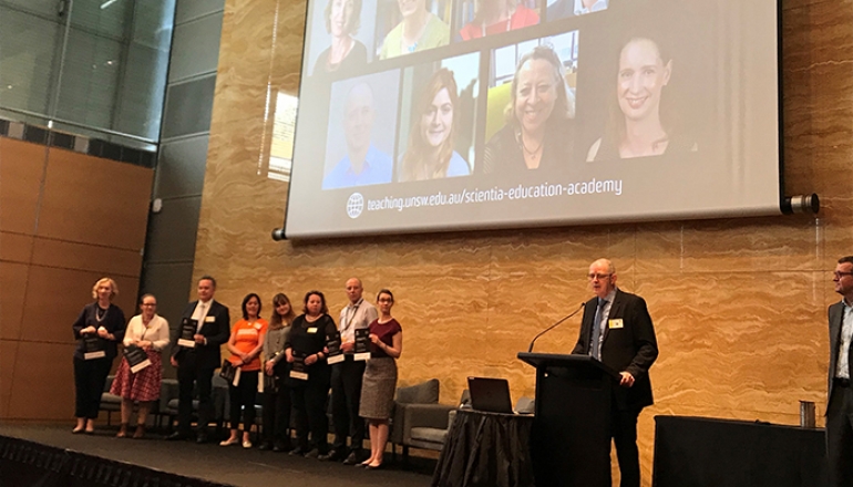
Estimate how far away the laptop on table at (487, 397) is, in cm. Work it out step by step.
Edges: (469, 395), (510, 395)
Real size ≈ 20.8 cm
Size in pixels = 510 - 469 = 41 px
Focal length ≈ 840 px
Distance from the camera = focal length × real size / size in pixels = 840 × 20.8 / 41 = 426.1 cm
